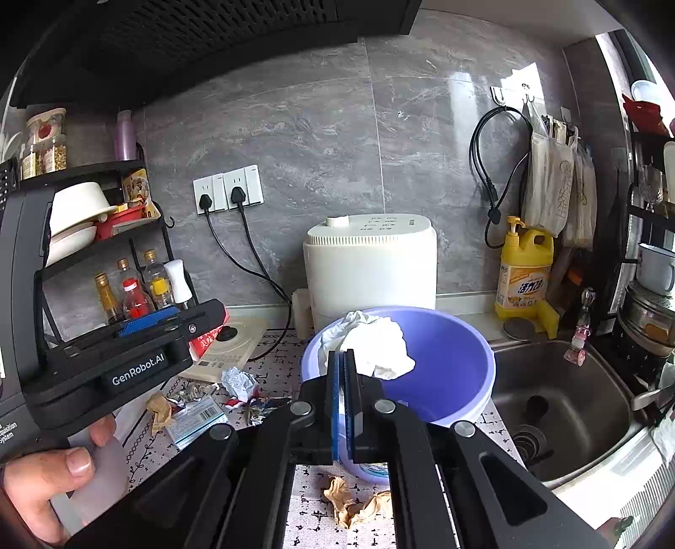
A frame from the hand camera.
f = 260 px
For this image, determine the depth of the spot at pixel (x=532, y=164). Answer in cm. 38.8
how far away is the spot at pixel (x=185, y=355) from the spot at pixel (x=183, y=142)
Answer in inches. 24.5
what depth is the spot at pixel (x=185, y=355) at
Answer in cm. 9.7
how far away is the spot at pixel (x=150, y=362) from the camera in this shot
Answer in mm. 82
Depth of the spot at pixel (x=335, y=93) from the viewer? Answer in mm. 426
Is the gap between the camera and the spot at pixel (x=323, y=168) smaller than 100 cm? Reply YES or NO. YES
